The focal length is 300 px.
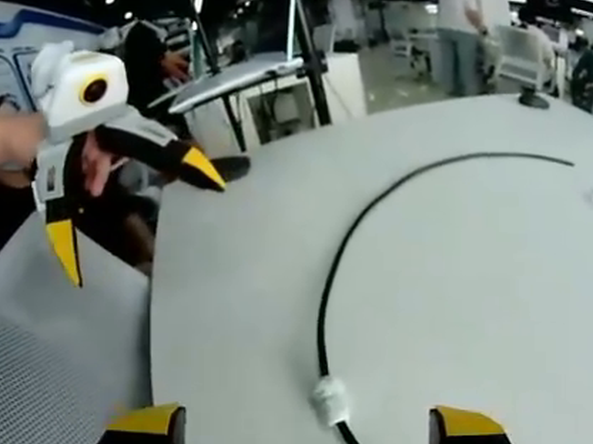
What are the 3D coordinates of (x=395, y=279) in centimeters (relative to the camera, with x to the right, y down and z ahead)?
(8.8, 4.9, 25.3)

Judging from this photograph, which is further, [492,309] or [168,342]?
[168,342]

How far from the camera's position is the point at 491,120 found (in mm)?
527

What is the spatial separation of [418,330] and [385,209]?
0.535 ft

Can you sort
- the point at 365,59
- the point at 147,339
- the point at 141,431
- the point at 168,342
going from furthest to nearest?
the point at 365,59 → the point at 147,339 → the point at 168,342 → the point at 141,431

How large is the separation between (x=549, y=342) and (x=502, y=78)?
3195 millimetres

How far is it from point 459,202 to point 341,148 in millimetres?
235

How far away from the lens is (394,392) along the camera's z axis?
17.2 centimetres

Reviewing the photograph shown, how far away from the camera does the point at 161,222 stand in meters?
0.438

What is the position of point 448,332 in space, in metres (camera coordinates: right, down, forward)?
(0.117, 0.081, 0.198)

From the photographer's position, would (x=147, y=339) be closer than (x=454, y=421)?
No

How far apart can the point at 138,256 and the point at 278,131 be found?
197.4cm

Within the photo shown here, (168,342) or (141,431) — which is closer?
(141,431)

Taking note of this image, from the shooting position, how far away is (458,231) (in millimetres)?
285

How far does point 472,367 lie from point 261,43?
0.795 metres

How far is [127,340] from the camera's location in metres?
0.253

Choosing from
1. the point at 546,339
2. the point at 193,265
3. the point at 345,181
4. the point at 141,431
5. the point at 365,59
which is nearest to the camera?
the point at 141,431

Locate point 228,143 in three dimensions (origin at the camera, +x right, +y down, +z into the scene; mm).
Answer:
(-416, -501, 1806)

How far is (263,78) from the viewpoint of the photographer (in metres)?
0.520

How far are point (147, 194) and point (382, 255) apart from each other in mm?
850

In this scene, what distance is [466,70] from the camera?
275.7cm

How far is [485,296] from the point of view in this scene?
0.702 feet

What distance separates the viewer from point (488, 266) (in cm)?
23.9
